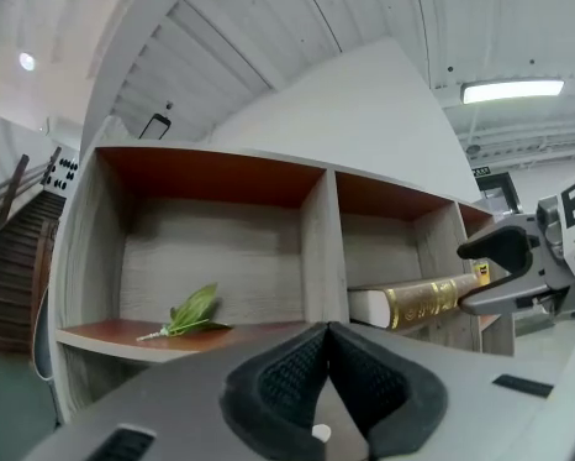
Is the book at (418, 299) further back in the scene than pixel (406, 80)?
no
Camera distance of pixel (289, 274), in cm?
31.1cm
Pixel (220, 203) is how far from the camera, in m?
0.319m
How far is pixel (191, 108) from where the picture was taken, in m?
1.680m
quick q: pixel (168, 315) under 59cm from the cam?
yes
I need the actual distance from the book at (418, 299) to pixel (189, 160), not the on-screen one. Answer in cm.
32.1cm
